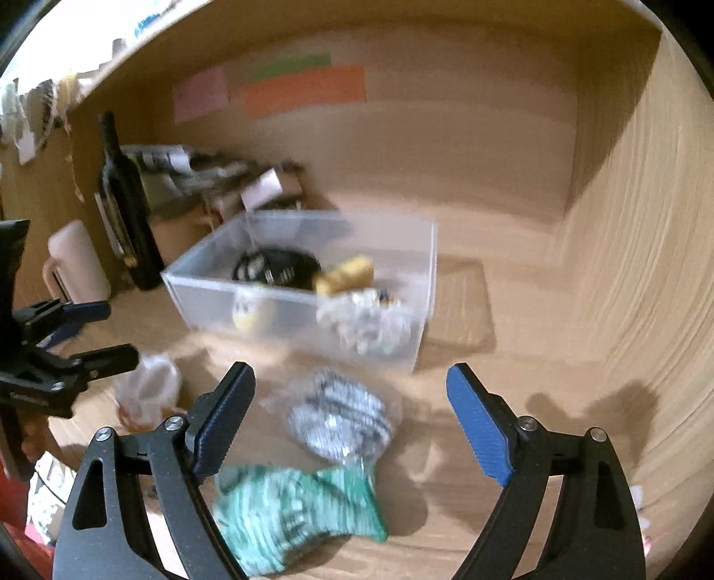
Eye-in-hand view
Measure the spot at pixel (416, 141) to the spot at pixel (119, 335), straight line. Measure in meters. 0.499
How far does the spot at pixel (545, 294) lie from the point of view of this shot, in meters? 0.293
Tell me how far into the scene the spot at pixel (547, 423) sits, measured from the camera. Measure in meters. 0.166
Checking: how far is the spot at pixel (197, 137) from the spot at pixel (429, 453), in meters? 0.598
Please report the distance between the lens and the spot at pixel (416, 141). Measure in meters. 0.344
I'm checking: the spot at pixel (429, 453) further than 0.36 metres from the camera? no
I need to know which is nearer the camera, the spot at pixel (338, 129) or the spot at pixel (119, 335). spot at pixel (119, 335)
